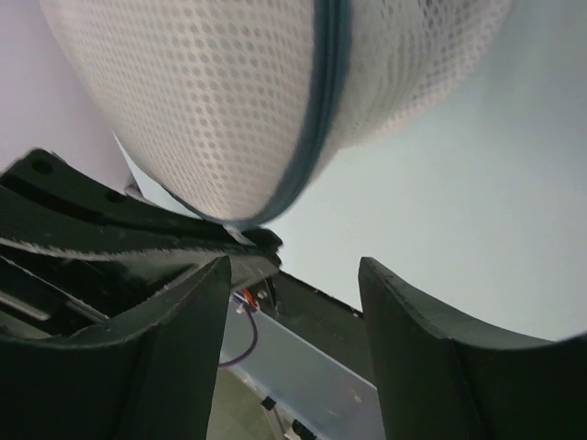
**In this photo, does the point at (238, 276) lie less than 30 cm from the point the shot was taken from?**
Yes

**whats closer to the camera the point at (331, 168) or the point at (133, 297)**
point at (133, 297)

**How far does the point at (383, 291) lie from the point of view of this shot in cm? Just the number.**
10.6

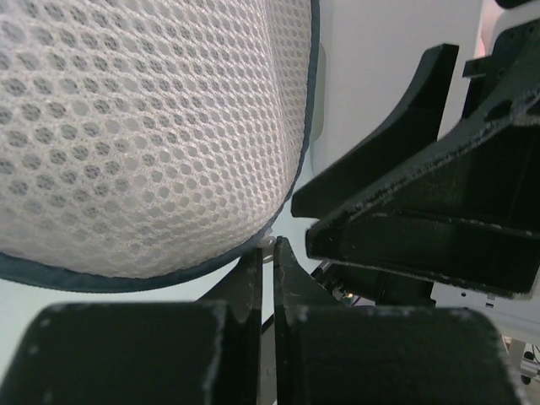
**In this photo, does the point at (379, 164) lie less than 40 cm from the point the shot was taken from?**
Yes

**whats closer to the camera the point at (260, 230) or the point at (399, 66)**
point at (260, 230)

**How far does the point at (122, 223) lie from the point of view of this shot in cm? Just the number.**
8.9

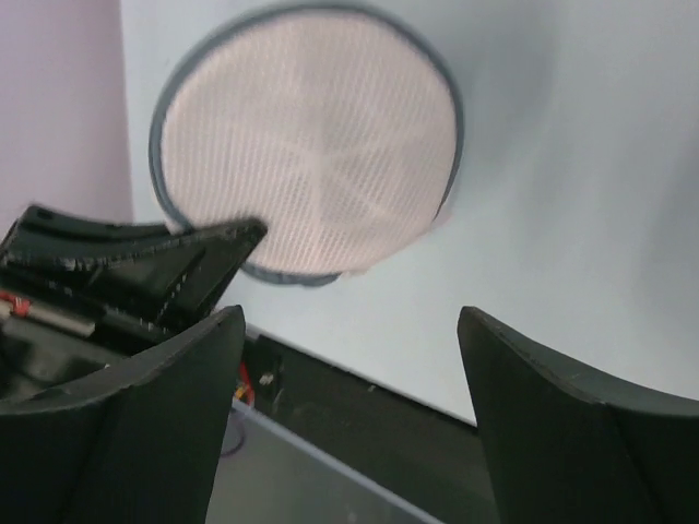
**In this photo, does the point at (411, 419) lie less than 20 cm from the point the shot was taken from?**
No

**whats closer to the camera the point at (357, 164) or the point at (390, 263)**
point at (357, 164)

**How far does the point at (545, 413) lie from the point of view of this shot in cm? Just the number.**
8.0

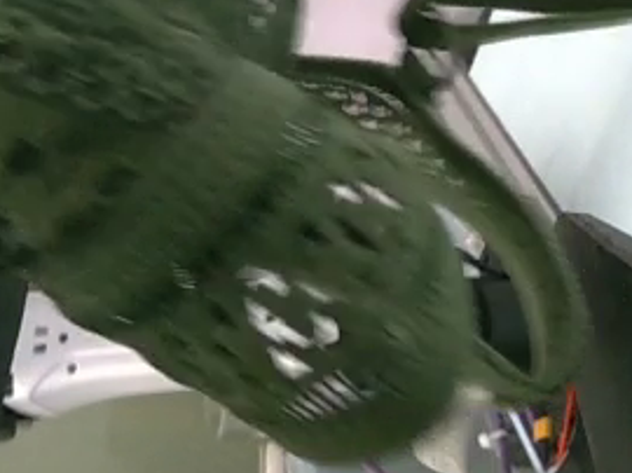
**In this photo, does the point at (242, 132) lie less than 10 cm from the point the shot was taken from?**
Yes

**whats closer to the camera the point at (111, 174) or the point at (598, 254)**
point at (111, 174)

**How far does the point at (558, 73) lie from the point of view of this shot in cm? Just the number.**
59.8

